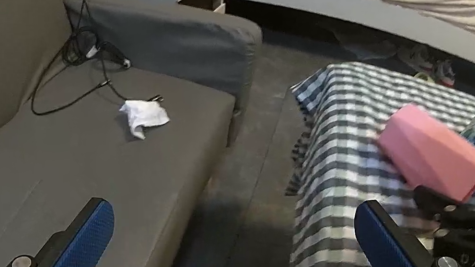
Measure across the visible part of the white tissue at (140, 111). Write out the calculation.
Physical size ~ 6.4 cm
Endpoints: (132, 100), (152, 127)
Size in pixels = sqrt((152 - 132)**2 + (127 - 100)**2) = 34 px
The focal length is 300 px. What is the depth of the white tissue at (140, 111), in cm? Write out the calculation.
Depth = focal length * physical size / size in pixels = 300 * 6.4 / 34 = 56.5 cm
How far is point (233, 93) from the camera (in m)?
0.669
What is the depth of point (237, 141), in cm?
98.3
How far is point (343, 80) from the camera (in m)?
0.340
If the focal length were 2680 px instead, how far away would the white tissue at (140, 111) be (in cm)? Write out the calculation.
Depth = focal length * physical size / size in pixels = 2680 * 6.4 / 34 = 504.5 cm
